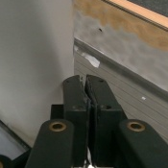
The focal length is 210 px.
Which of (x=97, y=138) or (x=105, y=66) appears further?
(x=105, y=66)

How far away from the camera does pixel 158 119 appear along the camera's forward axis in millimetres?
223

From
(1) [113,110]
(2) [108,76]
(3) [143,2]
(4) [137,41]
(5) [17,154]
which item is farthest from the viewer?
(3) [143,2]

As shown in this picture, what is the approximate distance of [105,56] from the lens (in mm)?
264

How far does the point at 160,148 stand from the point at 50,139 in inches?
1.28

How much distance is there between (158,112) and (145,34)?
3.28 inches

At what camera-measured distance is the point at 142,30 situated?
0.20 m

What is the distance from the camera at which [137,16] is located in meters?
0.20

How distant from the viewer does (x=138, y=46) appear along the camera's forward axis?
0.727 feet

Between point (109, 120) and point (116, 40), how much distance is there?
0.17m

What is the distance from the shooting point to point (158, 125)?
0.721 feet

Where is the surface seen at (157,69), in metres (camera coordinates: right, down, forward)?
(0.077, -0.015, 0.229)

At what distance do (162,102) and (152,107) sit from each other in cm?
1.3

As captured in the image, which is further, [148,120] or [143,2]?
[143,2]

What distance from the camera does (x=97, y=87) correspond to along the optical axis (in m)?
0.10

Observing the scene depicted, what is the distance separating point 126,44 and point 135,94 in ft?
0.18

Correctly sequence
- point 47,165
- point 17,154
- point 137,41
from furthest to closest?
1. point 137,41
2. point 17,154
3. point 47,165

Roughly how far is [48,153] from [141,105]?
186 mm

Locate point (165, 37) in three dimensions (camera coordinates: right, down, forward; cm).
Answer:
(7.3, -4.2, 19.4)

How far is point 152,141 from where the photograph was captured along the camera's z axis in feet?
0.21

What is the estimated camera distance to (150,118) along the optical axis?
223 mm

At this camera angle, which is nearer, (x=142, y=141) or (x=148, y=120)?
(x=142, y=141)

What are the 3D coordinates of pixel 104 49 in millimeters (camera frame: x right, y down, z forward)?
(24, -43, 260)
